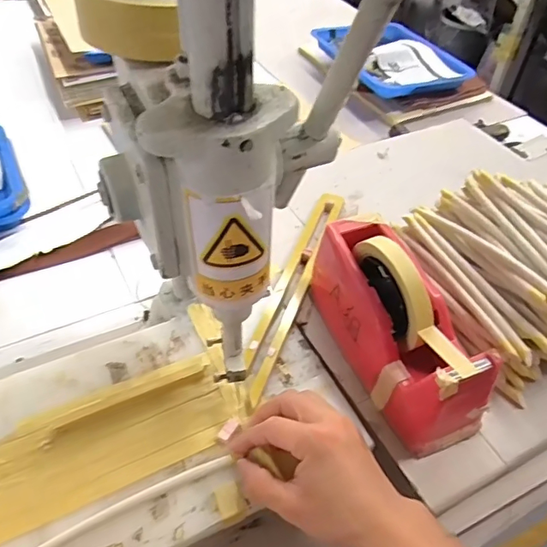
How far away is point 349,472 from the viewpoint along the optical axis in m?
0.35

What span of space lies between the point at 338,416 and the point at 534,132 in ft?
2.23

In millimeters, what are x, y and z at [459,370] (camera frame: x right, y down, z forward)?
(136, 71, 366)

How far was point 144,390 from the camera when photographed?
1.455ft

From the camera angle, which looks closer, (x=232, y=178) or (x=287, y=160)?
(x=232, y=178)

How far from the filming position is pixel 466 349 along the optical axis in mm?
472

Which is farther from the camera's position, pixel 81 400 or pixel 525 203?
pixel 525 203

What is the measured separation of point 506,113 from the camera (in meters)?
0.92

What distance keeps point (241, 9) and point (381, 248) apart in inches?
9.35

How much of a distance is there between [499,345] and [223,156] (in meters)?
0.32

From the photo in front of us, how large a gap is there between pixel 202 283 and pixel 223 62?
0.470 feet

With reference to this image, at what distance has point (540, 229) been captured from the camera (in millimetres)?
470

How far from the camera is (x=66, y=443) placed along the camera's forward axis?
0.41 meters

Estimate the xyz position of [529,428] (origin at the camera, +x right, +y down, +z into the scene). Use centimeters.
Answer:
(21.9, 13.3, 42.9)

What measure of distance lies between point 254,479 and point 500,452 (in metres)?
0.21

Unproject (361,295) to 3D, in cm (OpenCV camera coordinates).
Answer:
(7.6, 1.9, 43.2)

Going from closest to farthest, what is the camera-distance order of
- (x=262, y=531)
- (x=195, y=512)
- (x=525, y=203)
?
(x=195, y=512)
(x=262, y=531)
(x=525, y=203)

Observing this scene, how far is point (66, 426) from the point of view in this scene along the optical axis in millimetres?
418

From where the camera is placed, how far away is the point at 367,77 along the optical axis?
0.85 meters

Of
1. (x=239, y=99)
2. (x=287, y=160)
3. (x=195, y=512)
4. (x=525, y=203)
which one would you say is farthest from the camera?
(x=525, y=203)

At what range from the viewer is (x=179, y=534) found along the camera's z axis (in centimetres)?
37.0

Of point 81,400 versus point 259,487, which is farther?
point 81,400

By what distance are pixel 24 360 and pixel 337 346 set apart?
330 mm
